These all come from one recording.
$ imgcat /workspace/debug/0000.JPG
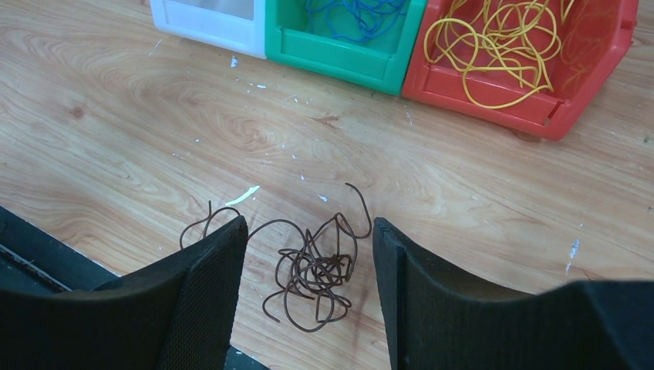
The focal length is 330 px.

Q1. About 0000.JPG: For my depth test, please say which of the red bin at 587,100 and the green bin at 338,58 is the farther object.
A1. the green bin

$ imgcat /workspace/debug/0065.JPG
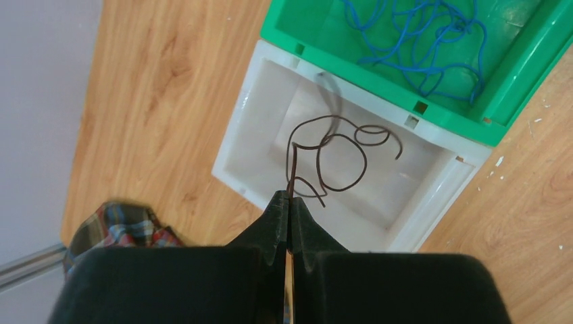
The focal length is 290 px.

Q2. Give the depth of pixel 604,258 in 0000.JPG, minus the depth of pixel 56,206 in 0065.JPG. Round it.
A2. -11 inches

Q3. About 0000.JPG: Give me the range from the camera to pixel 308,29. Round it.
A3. about 13 inches

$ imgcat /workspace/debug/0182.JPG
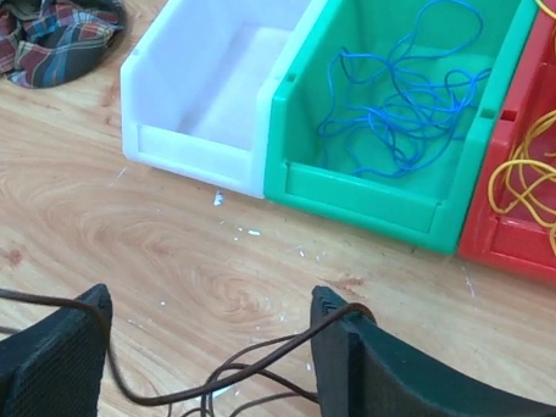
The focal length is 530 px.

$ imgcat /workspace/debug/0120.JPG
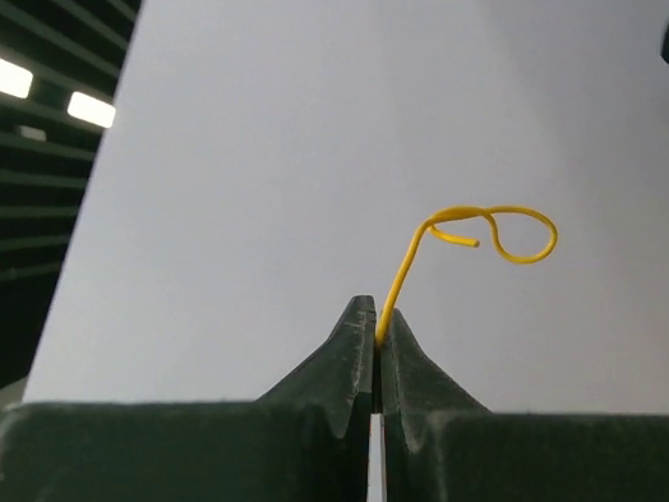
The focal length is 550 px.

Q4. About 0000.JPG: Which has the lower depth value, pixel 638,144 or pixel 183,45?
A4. pixel 638,144

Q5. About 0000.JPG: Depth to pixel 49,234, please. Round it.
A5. about 12 inches

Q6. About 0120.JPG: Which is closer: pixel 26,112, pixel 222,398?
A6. pixel 222,398

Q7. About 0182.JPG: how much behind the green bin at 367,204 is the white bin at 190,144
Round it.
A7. about 2 inches

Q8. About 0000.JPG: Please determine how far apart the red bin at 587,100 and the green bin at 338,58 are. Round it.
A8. about 7 inches

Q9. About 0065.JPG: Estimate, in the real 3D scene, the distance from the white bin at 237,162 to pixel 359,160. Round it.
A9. about 4 inches

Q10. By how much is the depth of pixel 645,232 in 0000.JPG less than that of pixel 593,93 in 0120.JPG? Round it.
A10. 15 inches

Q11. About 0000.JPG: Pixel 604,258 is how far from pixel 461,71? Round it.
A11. about 7 inches

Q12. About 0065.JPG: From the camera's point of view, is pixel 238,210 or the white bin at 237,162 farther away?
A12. pixel 238,210

